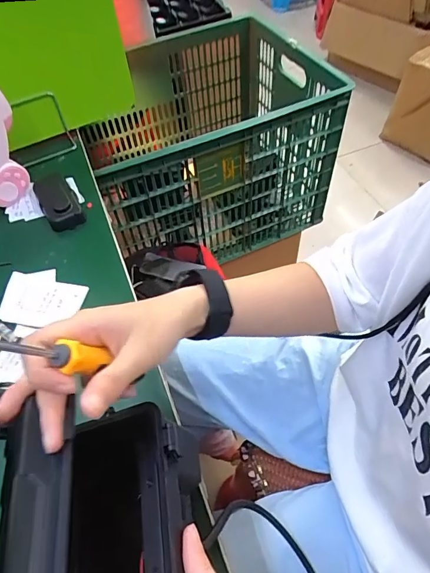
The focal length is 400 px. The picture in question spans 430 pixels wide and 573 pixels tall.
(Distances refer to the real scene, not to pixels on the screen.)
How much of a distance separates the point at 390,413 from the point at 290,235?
744mm

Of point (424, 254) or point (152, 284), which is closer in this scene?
point (424, 254)

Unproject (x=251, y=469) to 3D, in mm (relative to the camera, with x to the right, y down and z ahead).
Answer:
(54, 274, 601)

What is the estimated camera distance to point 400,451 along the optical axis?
401 mm

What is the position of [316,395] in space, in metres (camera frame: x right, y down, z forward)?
(0.137, 0.148, 0.545)

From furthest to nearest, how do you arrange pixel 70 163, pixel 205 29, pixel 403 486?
pixel 205 29
pixel 70 163
pixel 403 486

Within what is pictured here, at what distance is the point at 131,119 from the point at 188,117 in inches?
6.37

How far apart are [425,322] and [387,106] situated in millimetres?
1505

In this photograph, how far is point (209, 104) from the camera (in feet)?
3.649

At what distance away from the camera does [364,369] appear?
18.67 inches

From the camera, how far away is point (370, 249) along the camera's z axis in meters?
0.385

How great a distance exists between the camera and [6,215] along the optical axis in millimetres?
595

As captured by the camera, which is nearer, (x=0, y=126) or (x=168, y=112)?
(x=0, y=126)

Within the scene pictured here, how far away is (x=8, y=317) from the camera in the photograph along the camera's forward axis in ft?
1.570

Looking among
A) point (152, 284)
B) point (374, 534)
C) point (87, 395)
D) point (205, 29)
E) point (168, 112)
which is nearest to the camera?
point (87, 395)

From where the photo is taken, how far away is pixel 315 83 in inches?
36.33

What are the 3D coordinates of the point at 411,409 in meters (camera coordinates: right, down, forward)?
(0.173, 0.108, 0.356)

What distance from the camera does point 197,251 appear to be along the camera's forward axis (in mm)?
823

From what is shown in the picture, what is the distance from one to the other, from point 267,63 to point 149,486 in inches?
41.68

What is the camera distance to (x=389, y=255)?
0.365 metres

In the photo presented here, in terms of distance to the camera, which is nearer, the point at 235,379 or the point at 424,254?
the point at 424,254

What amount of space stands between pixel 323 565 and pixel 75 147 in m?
0.695

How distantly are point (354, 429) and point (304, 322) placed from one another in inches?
7.26
